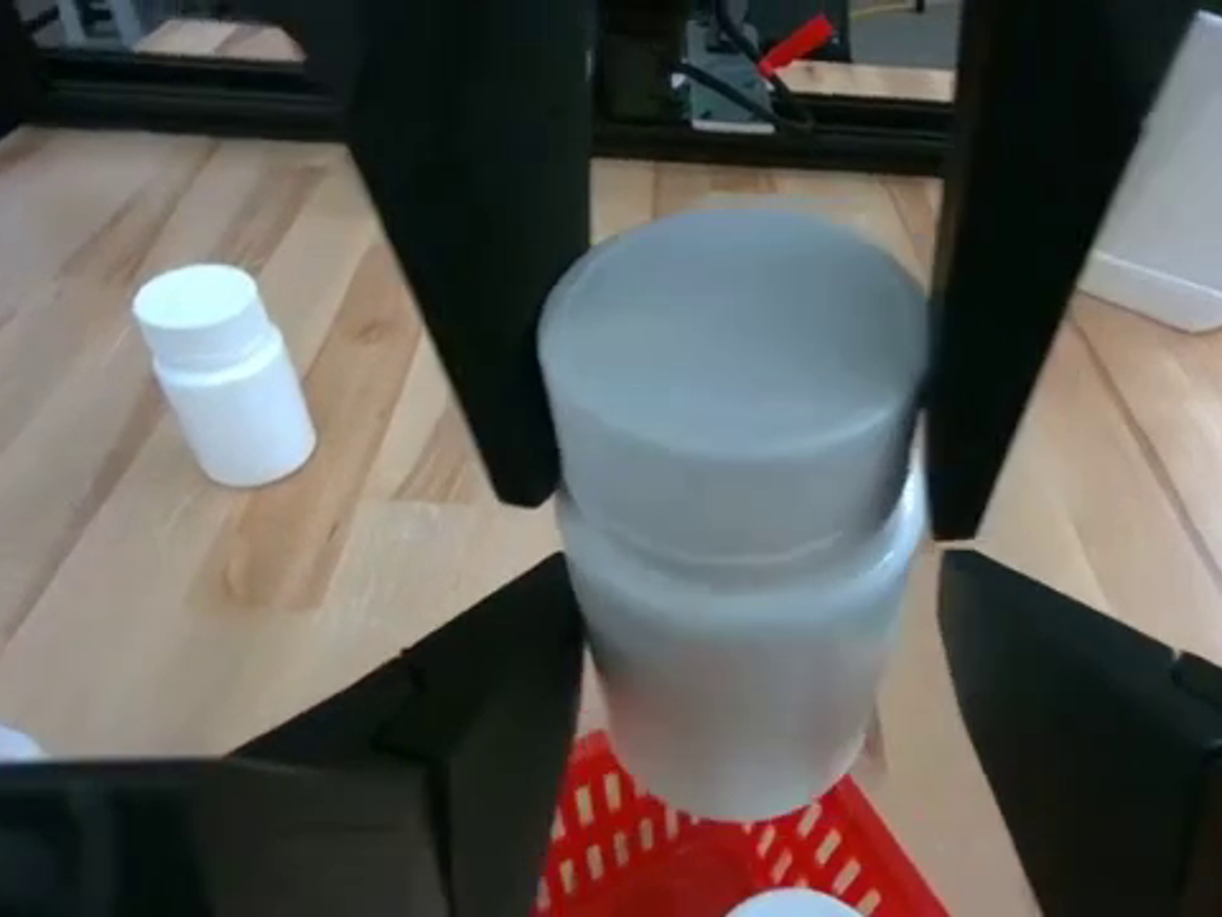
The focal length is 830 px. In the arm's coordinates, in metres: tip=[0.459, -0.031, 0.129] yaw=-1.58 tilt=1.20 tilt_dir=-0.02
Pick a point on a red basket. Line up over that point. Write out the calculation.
Red basket: at (645, 862)
Where the gripper would land: (785, 594)
Error right in the picture ≈ -0.022 m
Error up in the picture ≈ 0.017 m, ignoring height (the point only appears below the landing spot because of the viewpoint)
Picture right, in the arm's axes = (cos(yaw), sin(yaw)) = (cos(-1.58), sin(-1.58)) = (-0.009, -1.000)
Picture up, in the arm's axes = (-sin(yaw), cos(yaw)) = (1.000, -0.009)
Move = error right × picture right + error up × picture up = -0.022 × (-0.009, -1.000) + 0.017 × (1.000, -0.009) = (0.017, 0.022) m
Target = tip + move = (0.459, -0.031) + (0.017, 0.022) = (0.476, -0.009) m
Distance to move = √(0.017² + 0.022²) = 0.028 m
Lined up to begin with (within 0.02 m)? 0.028 ≥ 0.02, so no
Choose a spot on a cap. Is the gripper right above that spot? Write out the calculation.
Cap: at (197, 306)
Where the gripper would land: (785, 594)
Error right in the picture ≈ -0.169 m
Error up in the picture ≈ 0.153 m
Picture right, in the arm's axes = (cos(yaw), sin(yaw)) = (cos(-1.58), sin(-1.58)) = (-0.009, -1.000)
Picture up, in the arm's axes = (-sin(yaw), cos(yaw)) = (1.000, -0.009)
Move = error right × picture right + error up × picture up = -0.169 × (-0.009, -1.000) + 0.153 × (1.000, -0.009) = (0.155, 0.168) m
Target = tip + move = (0.459, -0.031) + (0.155, 0.168) = (0.614, 0.137) m
Distance to move = √(0.155² + 0.168²) = 0.229 m
Lined up (within 0.02 m)? 0.229 ≥ 0.02, so no
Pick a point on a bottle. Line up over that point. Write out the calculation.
Bottle: at (227, 373)
Where the gripper would land: (785, 594)
Error right in the picture ≈ -0.162 m
Error up in the picture ≈ 0.145 m
Picture right, in the arm's axes = (cos(yaw), sin(yaw)) = (cos(-1.58), sin(-1.58)) = (-0.009, -1.000)
Picture up, in the arm's axes = (-sin(yaw), cos(yaw)) = (1.000, -0.009)
Move = error right × picture right + error up × picture up = -0.162 × (-0.009, -1.000) + 0.145 × (1.000, -0.009) = (0.146, 0.161) m
Target = tip + move = (0.459, -0.031) + (0.146, 0.161) = (0.605, 0.130) m
Distance to move = √(0.146² + 0.161²) = 0.217 m
Lined up to begin with (within 0.02 m)? 0.217 ≥ 0.02, so no
